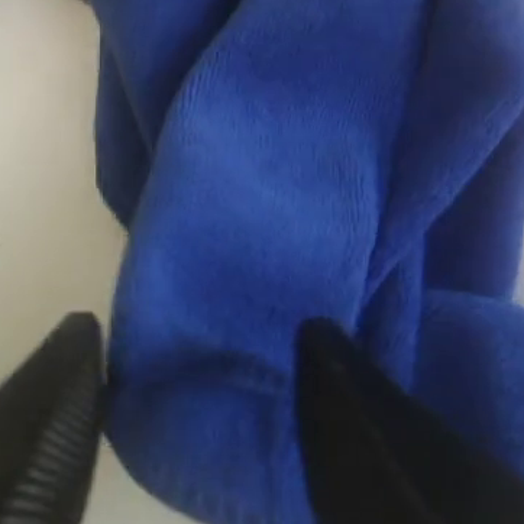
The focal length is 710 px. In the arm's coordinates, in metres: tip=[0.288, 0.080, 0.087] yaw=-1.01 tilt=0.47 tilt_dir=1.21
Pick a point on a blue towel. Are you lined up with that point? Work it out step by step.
Blue towel: at (329, 74)
Where the gripper would land: (222, 344)
Gap right in the picture: about 0.016 m
Gap up in the picture: about 0.057 m
Picture right, in the arm's axes = (cos(yaw), sin(yaw)) = (cos(-1.01), sin(-1.01)) = (0.532, -0.847)
Picture up, in the arm's axes = (-sin(yaw), cos(yaw)) = (0.847, 0.532)
Move = gap right * picture right + gap up * picture up = 0.016 * (0.532, -0.847) + 0.057 * (0.847, 0.532) = (0.057, 0.017) m
Goal = tip + move = (0.288, 0.080) + (0.057, 0.017) = (0.345, 0.097) m
Distance to move = sqrt(0.057^2 + 0.017^2) = 0.059 m
Lined up (within 0.02 m)? 0.059 >= 0.02, so no
